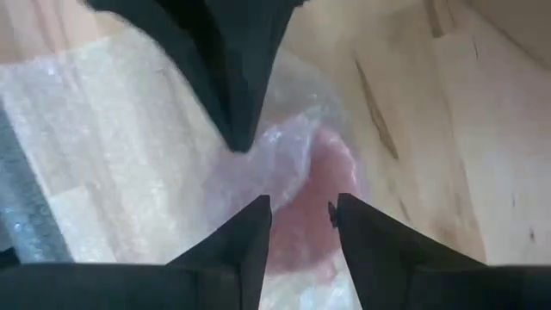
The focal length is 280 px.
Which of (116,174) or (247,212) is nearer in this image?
(247,212)

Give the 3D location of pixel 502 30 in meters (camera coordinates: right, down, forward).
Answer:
(0.201, -0.112, 0.246)

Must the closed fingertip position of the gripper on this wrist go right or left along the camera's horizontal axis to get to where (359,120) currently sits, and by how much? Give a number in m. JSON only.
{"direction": "right", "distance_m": 0.063}

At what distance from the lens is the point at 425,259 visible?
59mm

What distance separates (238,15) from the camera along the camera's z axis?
8.8 centimetres

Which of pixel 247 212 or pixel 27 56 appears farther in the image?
pixel 27 56

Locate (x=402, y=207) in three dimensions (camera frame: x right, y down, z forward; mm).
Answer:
(117, 47, 258)

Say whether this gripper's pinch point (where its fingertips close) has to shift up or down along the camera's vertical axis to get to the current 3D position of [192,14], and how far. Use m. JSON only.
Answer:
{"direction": "up", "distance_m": 0.067}

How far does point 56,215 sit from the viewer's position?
9.54 inches

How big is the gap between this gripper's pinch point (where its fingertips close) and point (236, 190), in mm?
144

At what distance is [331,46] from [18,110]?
27.1 centimetres

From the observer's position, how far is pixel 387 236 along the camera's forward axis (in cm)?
7.0

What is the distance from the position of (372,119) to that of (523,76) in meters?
0.144

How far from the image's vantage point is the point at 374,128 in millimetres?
250

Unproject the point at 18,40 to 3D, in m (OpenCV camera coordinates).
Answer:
(-0.213, -0.095, 0.229)

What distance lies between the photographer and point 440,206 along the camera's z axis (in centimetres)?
25.9

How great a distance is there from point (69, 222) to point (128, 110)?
0.368 feet

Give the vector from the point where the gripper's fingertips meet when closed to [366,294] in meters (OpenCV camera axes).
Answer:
(0.016, 0.021, -0.029)

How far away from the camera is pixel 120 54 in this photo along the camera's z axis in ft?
0.768

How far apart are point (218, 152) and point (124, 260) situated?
0.427ft

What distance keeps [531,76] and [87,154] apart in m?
0.401

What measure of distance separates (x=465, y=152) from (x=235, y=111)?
0.236 meters

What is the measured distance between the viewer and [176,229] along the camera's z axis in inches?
9.87

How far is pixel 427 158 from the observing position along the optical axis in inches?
10.01
